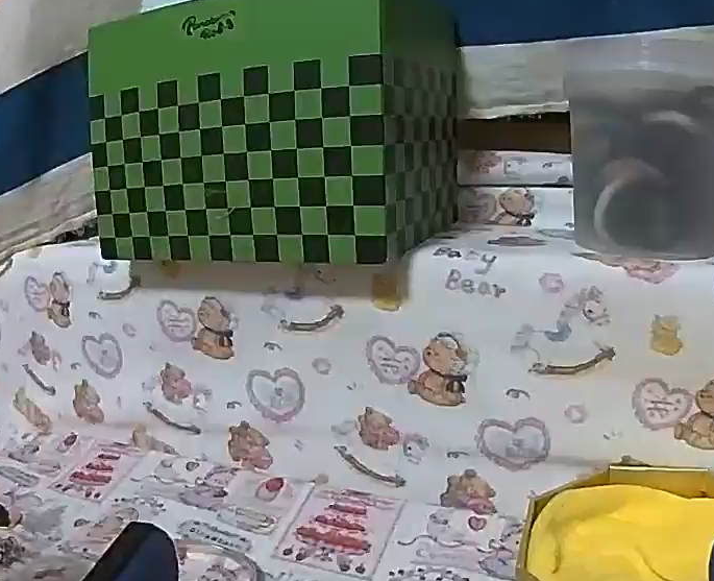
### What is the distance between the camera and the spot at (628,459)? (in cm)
Approximately 28.0 centimetres.

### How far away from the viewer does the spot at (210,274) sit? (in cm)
Roughly 34.7 centimetres from the viewpoint.

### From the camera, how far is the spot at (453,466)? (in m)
Depth: 0.318 metres.

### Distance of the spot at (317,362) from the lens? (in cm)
Looks like 33.5 centimetres.

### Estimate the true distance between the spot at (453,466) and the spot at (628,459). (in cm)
Best guess: 8.9 centimetres.

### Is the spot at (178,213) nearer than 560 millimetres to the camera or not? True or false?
true

